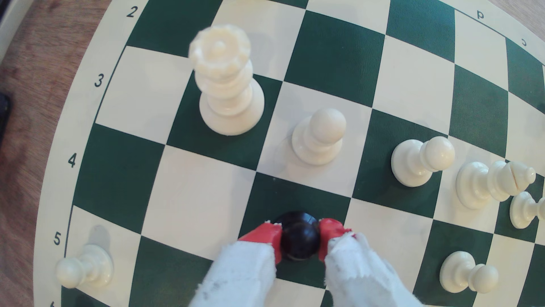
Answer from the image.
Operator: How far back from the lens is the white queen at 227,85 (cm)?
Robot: 9.5
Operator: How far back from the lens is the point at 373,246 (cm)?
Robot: 13.0
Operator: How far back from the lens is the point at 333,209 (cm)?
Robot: 13.1
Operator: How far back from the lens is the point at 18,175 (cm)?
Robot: 12.3
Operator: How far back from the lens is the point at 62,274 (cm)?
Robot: 9.2
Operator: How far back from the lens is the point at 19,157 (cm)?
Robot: 12.4
